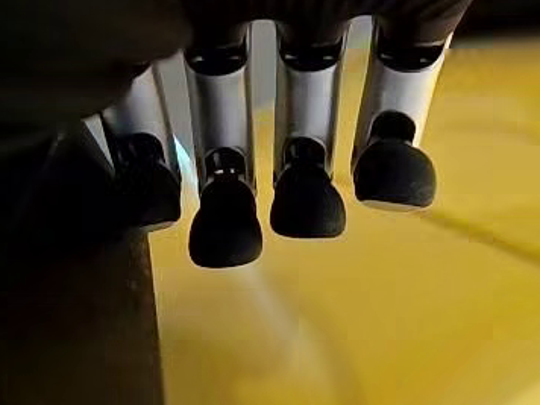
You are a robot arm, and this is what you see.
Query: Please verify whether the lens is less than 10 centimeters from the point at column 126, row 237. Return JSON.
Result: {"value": false}
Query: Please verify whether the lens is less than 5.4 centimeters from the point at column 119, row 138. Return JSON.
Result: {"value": false}
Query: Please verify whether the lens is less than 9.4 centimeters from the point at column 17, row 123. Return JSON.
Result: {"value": true}
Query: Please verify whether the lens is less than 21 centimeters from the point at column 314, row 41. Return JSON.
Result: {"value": true}
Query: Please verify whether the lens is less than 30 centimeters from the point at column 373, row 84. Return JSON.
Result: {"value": true}
